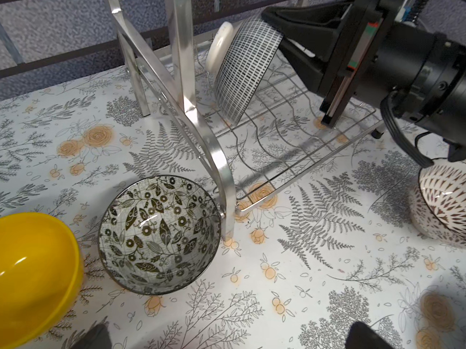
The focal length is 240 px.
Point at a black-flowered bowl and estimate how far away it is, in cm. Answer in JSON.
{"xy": [161, 220], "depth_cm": 29.2}
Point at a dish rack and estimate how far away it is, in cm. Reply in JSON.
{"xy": [276, 145], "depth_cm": 38.4}
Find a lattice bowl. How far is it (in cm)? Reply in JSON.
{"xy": [462, 210], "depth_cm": 33.5}
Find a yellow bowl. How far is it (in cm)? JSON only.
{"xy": [7, 282], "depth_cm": 23.9}
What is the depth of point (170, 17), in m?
0.142
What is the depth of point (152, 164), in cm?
34.5
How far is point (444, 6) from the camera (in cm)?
53.6
